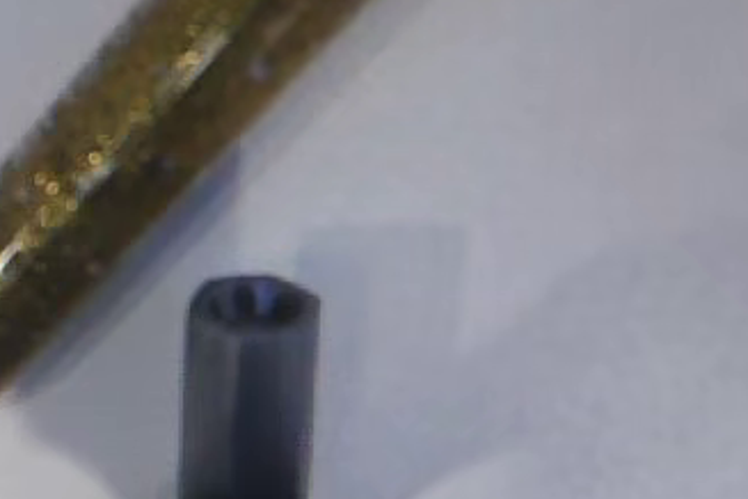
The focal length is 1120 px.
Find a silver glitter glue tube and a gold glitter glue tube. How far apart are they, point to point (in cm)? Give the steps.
Silver glitter glue tube: at (245, 493), depth ≈ 10.3 cm
Gold glitter glue tube: at (174, 94), depth ≈ 9.0 cm
Offset in the image plane ≈ 3.4 cm
Depth offset = 10.3 − 9.0 = 1.3 cm
Straight-line distance = √(offset in the image plane² + depth offset²) = √(3.4² + 1.3²) = 3.6 cm
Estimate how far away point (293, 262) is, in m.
0.111
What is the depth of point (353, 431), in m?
0.121
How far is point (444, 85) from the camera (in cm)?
10.2
